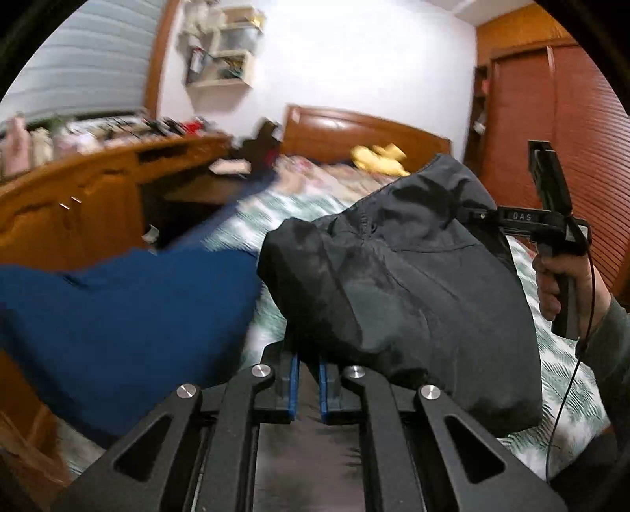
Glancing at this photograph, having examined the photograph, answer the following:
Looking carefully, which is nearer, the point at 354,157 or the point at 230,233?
the point at 230,233

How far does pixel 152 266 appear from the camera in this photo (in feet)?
0.91

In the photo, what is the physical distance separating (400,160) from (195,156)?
4.787ft

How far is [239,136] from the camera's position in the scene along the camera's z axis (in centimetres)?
176.5

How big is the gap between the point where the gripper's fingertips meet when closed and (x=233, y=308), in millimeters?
149

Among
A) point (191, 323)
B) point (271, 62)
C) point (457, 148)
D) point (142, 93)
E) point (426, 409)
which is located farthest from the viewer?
point (457, 148)

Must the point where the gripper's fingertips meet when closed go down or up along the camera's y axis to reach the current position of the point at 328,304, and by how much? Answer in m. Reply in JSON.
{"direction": "up", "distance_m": 0.021}

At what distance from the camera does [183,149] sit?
3.707 ft

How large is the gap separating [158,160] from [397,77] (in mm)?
1840

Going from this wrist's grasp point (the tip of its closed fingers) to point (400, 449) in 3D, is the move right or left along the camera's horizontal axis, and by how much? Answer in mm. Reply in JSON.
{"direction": "right", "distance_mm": 23}

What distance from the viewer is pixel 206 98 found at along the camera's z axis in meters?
1.57

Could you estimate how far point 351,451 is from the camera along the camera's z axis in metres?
0.18

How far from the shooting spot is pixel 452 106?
1.51 meters

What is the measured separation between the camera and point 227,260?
318 mm

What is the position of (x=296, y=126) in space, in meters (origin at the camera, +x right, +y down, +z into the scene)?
(-0.110, -1.076, 1.661)

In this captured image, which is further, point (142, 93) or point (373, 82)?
point (373, 82)

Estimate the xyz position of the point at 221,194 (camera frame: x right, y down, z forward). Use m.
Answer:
(-0.439, -0.356, 1.117)

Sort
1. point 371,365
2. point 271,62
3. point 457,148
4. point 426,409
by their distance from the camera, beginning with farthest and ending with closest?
point 457,148 > point 271,62 > point 371,365 > point 426,409

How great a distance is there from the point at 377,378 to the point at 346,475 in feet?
0.56

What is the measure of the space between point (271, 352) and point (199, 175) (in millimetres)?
1594

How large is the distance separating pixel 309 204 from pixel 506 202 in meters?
1.27

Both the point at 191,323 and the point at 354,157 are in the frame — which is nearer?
the point at 191,323

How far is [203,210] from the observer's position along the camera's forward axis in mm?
1062

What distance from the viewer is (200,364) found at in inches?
6.94

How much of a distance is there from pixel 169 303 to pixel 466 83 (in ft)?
8.24

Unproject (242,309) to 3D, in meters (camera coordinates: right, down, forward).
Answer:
(-0.077, 0.048, 0.264)

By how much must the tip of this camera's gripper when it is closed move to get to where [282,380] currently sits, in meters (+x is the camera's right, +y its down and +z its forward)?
(-0.010, 0.005, -0.053)
